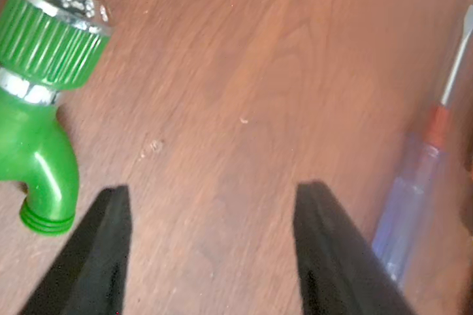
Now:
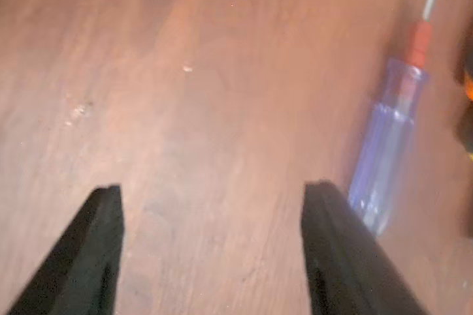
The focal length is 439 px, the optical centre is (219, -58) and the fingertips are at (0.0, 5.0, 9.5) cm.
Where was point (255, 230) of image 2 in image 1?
[282, 285]
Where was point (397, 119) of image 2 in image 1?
[415, 192]
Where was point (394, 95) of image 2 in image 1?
[413, 170]
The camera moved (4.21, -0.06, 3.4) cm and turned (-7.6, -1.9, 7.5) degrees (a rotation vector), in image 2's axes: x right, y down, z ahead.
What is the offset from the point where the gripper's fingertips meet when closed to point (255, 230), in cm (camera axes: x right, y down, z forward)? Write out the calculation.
In image 1: (282, 285)
Lens distortion: small
Corrected for the turn = (282, 285) rotated by (7.6, 1.9, -7.5) degrees = (328, 191)
Disparity in x = 328 - 255 = 73 px
Pixels from centre = 328 - 219 = 109 px
Depth = (focal length · move right - pixels from centre · move ahead) / disparity = (439 · 4.21 - 109 · 3.4) / 73 = (1848.19 - 370.6) / 73 = 1477.59 / 73 = 20.2 cm
Right of the camera ≈ 1.7 cm
Down from the camera ≈ 12.4 cm
Offset = (right, down, depth) - fingertips = (1.7, 12.4, 20.2) - (0.0, 5.0, 9.5) = (1.7, 7.4, 10.7) cm
Would closing now pinch that exact spot? no
